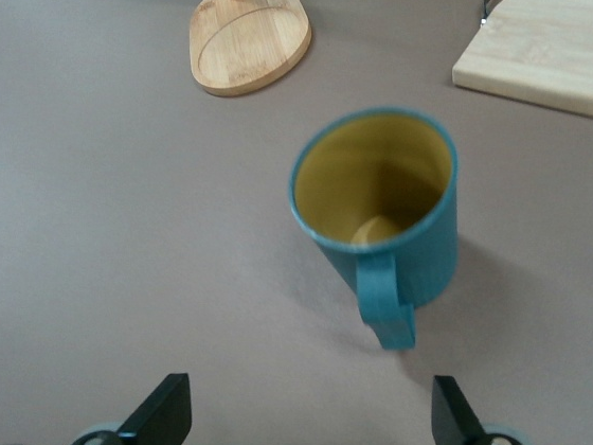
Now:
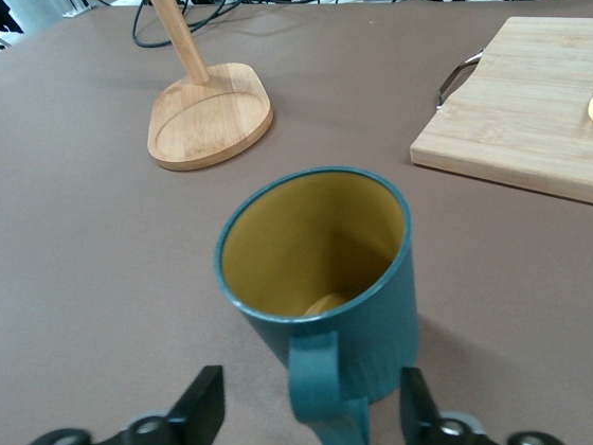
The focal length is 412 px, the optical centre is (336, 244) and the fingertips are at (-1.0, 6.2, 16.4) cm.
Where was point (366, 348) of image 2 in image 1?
[416, 267]
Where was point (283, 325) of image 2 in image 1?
[353, 254]
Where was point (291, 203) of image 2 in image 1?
[347, 143]
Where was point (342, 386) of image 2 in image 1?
[399, 298]
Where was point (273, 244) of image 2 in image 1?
[332, 177]
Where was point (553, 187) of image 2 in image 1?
out of view
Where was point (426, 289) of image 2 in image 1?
[465, 212]
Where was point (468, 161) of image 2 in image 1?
[511, 83]
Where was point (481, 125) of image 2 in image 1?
[526, 42]
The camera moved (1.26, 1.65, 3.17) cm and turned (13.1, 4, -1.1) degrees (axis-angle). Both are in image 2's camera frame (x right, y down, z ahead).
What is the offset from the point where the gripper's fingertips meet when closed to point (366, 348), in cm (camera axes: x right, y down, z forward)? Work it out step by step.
Same point in image 1: (416, 267)
Lens distortion: small
With the camera's turn undone = (416, 267) rotated by (-13.1, -4, 1.1) degrees = (388, 365)
Disparity in x = 388 - 366 = 22 px
Pixels from centre = 388 - 336 = 52 px
Depth = (focal length * move right - pixels from centre * move ahead) / disparity = (412 * 1.26 - 52 * 3.17) / 22 = (519.12 - 164.84) / 22 = 354.28 / 22 = 16.1 cm
Right of the camera = (x - centre x) * depth / focal length = (366 - 336) * 16.1 / 412 = 1.2 cm
Down from the camera = (y - centre y) * depth / focal length = (348 - 244) * 16.1 / 412 = 4.1 cm
From the fingertips = (right, down, depth) - fingertips = (1.2, 4.1, 16.1) - (-1.0, 6.2, 16.4) = (2.2, -2.1, -0.3) cm
Is that point where the fingertips would close? no
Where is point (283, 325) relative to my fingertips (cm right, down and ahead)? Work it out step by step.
Same point in image 1: (353, 254)
Lens distortion: small
With the camera's turn undone = (353, 254) rotated by (-13.1, -4, 1.1) degrees = (323, 351)
Disparity in x = 323 - 283 = 40 px
Pixels from centre = 323 - 336 = -13 px
Depth = (focal length * move right - pixels from centre * move ahead) / disparity = (412 * 1.26 - (-13) * 3.17) / 40 = (519.12 - (-41.21)) / 40 = 560.33 / 40 = 14.0 cm
Right of the camera = (x - centre x) * depth / focal length = (283 - 336) * 14.0 / 412 = -1.8 cm
Down from the camera = (y - centre y) * depth / focal length = (325 - 244) * 14.0 / 412 = 2.8 cm
From the fingertips = (right, down, depth) - fingertips = (-1.8, 2.8, 14.0) - (-1.0, 6.2, 16.4) = (-0.8, -3.4, -2.4) cm
Is that point where the fingertips would close? no
